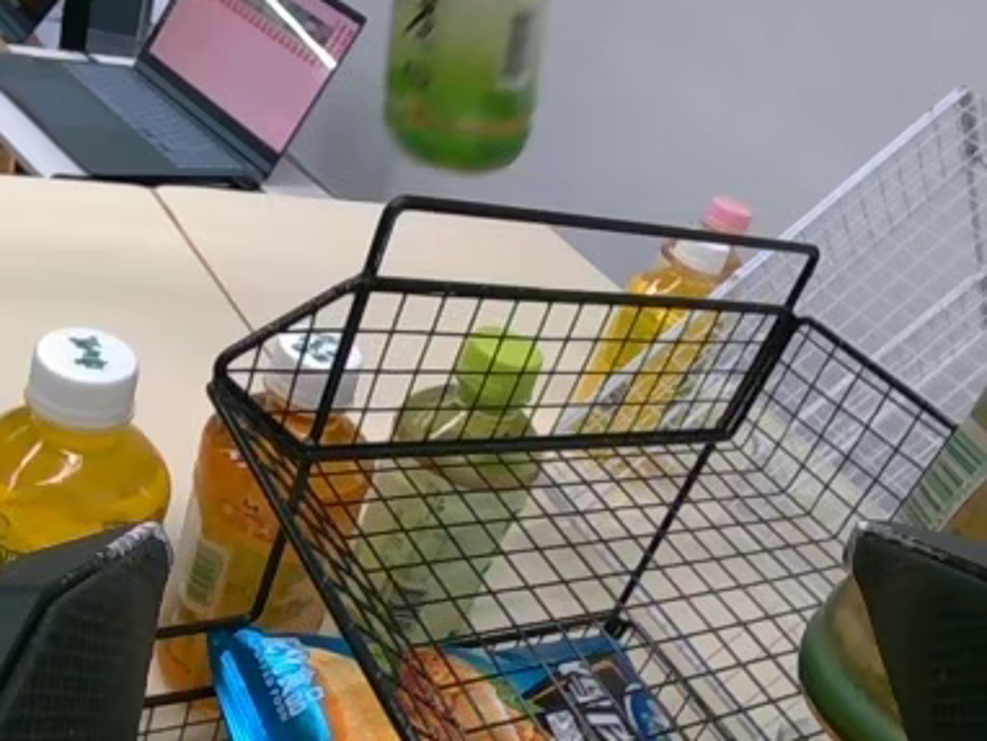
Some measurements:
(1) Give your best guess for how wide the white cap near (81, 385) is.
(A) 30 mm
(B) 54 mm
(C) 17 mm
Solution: A
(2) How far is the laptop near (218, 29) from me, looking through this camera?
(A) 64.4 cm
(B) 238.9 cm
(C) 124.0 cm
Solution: C
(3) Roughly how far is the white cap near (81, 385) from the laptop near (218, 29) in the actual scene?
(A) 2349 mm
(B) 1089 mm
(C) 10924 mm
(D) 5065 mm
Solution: B
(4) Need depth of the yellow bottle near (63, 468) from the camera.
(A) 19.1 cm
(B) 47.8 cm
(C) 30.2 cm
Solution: C
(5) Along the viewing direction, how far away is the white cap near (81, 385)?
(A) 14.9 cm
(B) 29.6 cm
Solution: B
